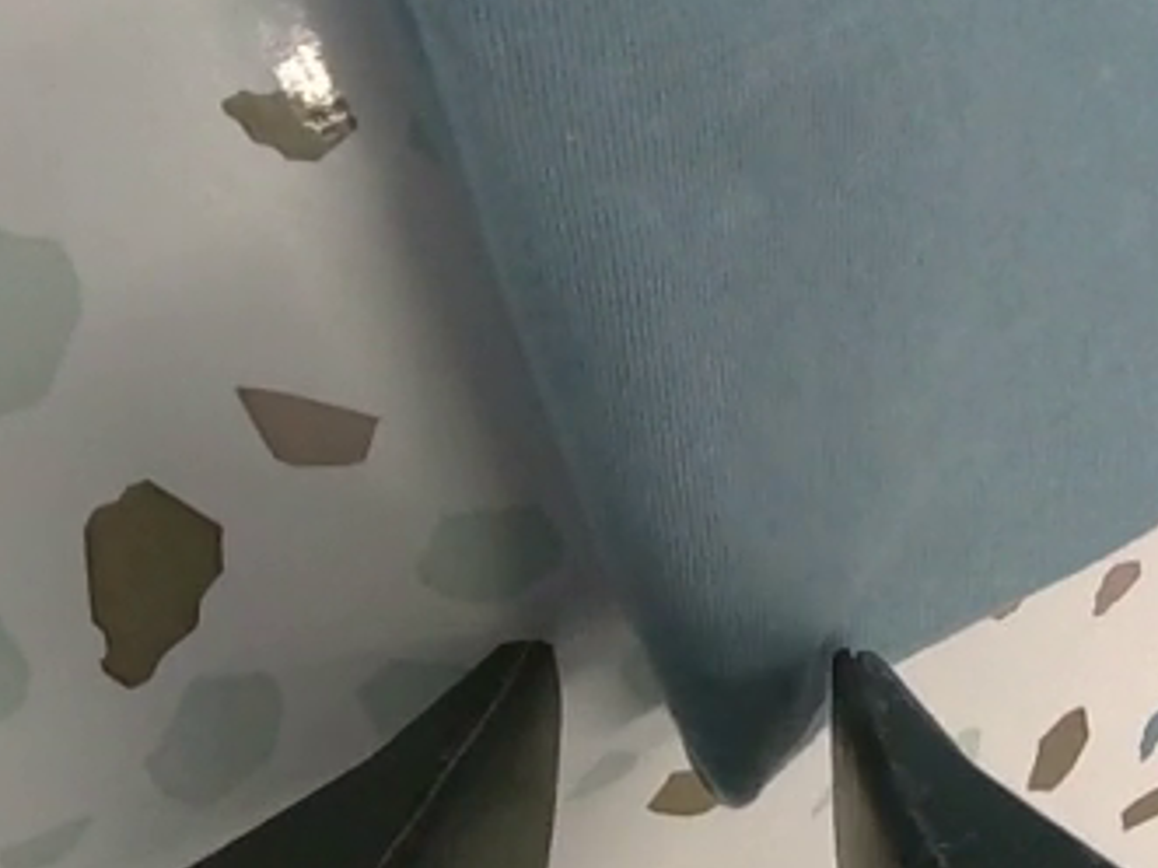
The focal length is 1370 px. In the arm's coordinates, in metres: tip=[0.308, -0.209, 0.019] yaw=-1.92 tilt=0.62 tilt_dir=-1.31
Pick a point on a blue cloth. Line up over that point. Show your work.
Blue cloth: at (1016, 33)
Spot straight below the gripper: (677, 658)
Offset right in the picture ≈ 0.042 m
Offset up in the picture ≈ 0.063 m
Picture right, in the arm's axes = (cos(yaw), sin(yaw)) = (cos(-1.92), sin(-1.92)) = (-0.342, -0.940)
Picture up, in the arm's axes = (-sin(yaw), cos(yaw)) = (0.940, -0.342)
Move = offset right × picture right + offset up × picture up = 0.042 × (-0.342, -0.940) + 0.063 × (0.940, -0.342) = (0.045, -0.061) m
Goal = tip + move = (0.308, -0.209) + (0.045, -0.061) = (0.353, -0.270) m
Length of the move = √(0.045² + (-0.061)²) = 0.076 m
Lined up already (within 0.02 m)? 0.076 ≥ 0.02, so no
